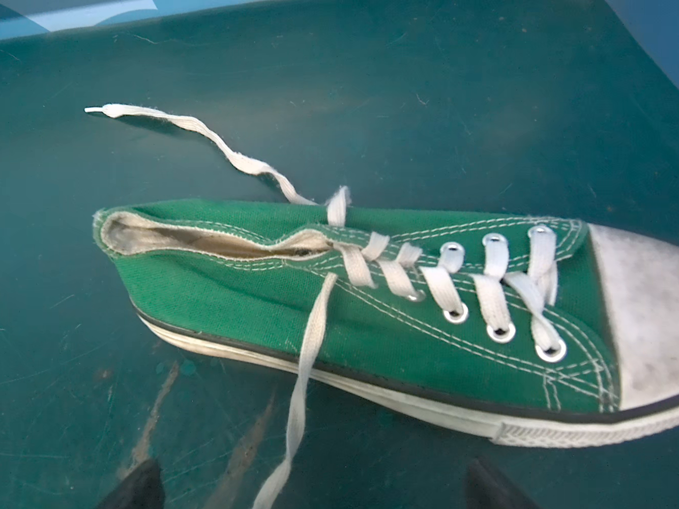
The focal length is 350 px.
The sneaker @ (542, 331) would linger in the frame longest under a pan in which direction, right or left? right
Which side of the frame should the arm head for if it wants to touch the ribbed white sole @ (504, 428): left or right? right
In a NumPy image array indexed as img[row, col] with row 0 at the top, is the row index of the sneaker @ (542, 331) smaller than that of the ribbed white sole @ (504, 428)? yes
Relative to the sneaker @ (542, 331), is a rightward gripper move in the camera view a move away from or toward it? toward
